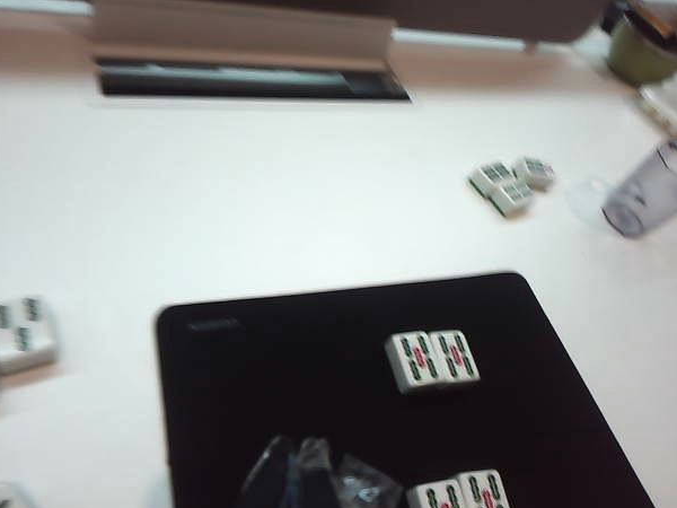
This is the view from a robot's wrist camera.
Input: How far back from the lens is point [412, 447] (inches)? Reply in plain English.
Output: Measured from the camera, point [412, 447] is 15.1 in away.
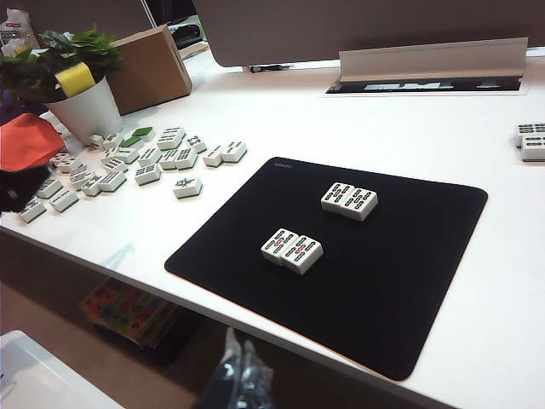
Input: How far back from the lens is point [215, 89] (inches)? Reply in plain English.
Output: Measured from the camera, point [215, 89] is 43.0 in away.
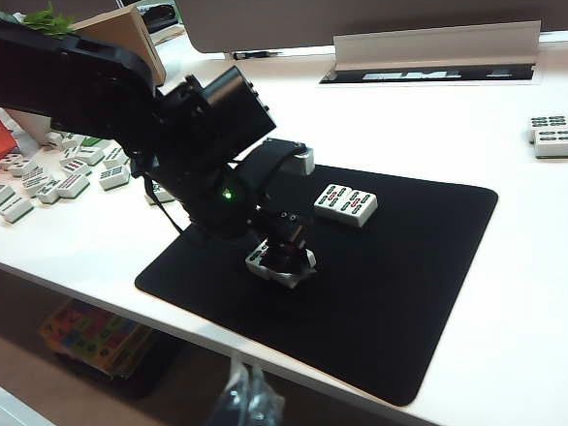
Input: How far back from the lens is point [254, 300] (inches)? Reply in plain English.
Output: Measured from the camera, point [254, 300] is 19.0 in away.
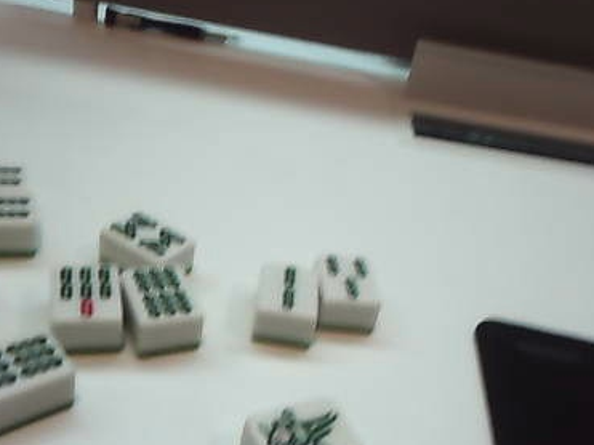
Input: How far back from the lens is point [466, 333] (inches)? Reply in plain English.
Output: Measured from the camera, point [466, 333] is 16.5 in away.
